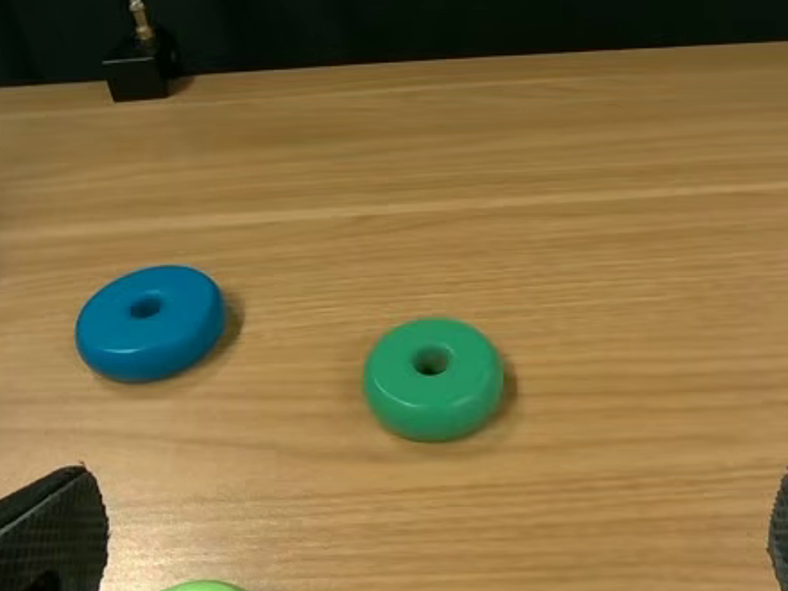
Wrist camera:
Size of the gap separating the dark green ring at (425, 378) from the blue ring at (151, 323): 0.079 meters
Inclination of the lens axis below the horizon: 40 deg
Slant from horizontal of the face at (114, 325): 1 deg
